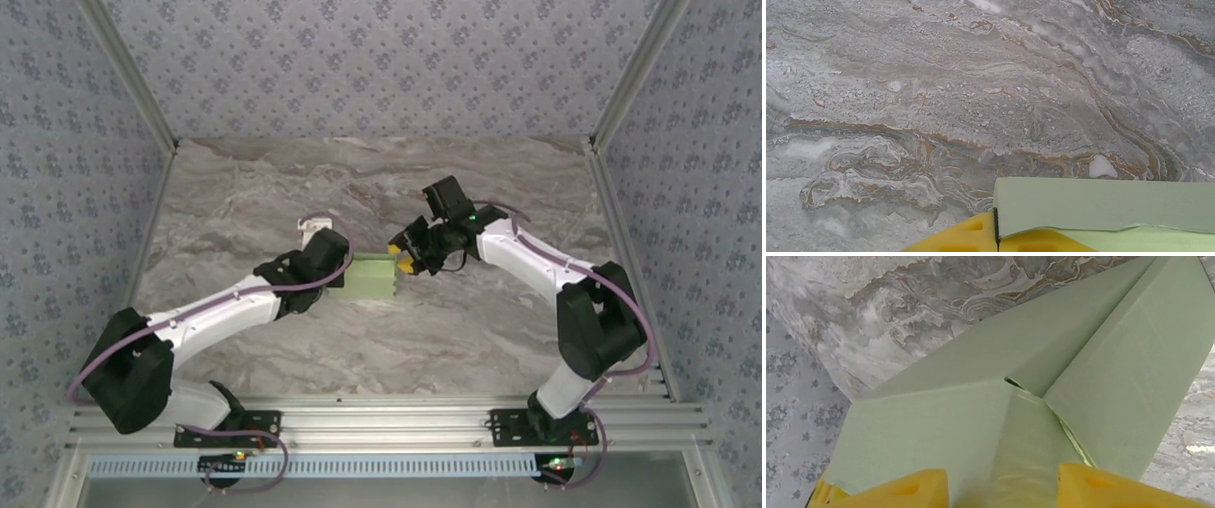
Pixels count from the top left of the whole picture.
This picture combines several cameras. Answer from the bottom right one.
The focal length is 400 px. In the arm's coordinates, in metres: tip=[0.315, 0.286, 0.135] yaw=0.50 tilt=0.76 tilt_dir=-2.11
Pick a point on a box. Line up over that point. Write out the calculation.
Box: at (966, 385)
Going straight down, the gripper lands at: (1002, 484)
Error right in the picture ~ -0.025 m
Error up in the picture ~ 0.001 m
Picture right, in the arm's axes = (cos(yaw), sin(yaw)) = (cos(0.50), sin(0.50)) = (0.878, 0.479)
Picture up, in the arm's axes = (-sin(yaw), cos(yaw)) = (-0.479, 0.878)
Move = error right * picture right + error up * picture up = -0.025 * (0.878, 0.479) + 0.001 * (-0.479, 0.878) = (-0.022, -0.011) m
New position = tip + move = (0.315, 0.286) + (-0.022, -0.011) = (0.293, 0.275) m
Length of the move = sqrt((-0.022)**2 + (-0.011)**2) = 0.025 m
Lined up before the move (within 0.02 m)? 0.025 >= 0.02, so no
